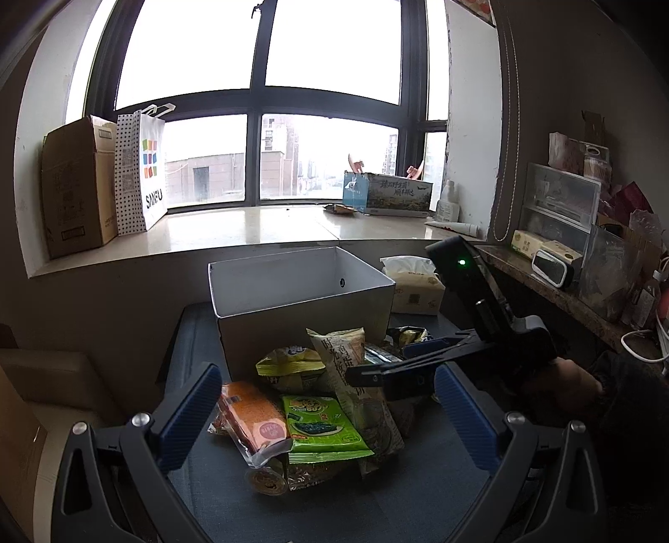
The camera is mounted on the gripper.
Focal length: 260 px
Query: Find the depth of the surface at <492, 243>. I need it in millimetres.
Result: 795 mm
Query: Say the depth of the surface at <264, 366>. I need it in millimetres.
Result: 300 mm
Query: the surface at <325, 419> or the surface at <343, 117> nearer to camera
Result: The surface at <325, 419>
